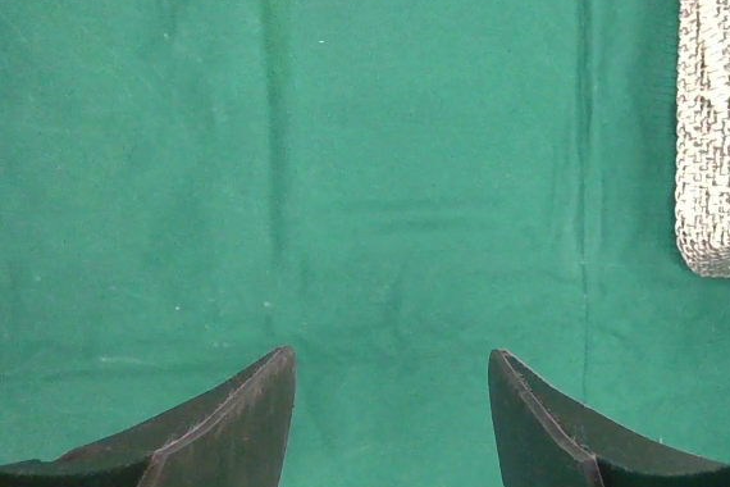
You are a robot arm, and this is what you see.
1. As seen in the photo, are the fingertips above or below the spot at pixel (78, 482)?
above
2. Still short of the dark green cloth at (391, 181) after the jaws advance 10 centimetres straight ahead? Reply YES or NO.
YES
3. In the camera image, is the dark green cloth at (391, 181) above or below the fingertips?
above
